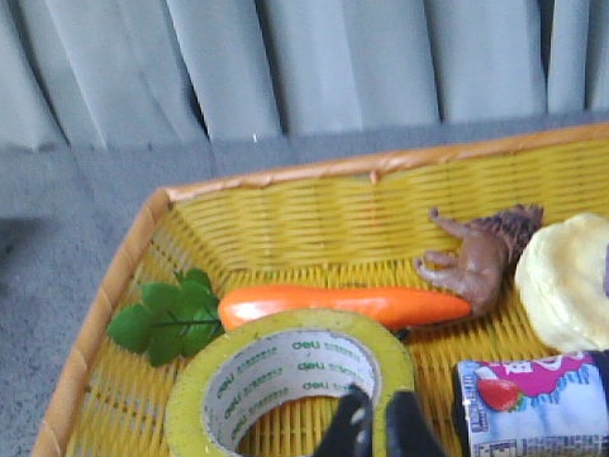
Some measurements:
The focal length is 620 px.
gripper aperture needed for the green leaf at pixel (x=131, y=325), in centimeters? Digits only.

2.2

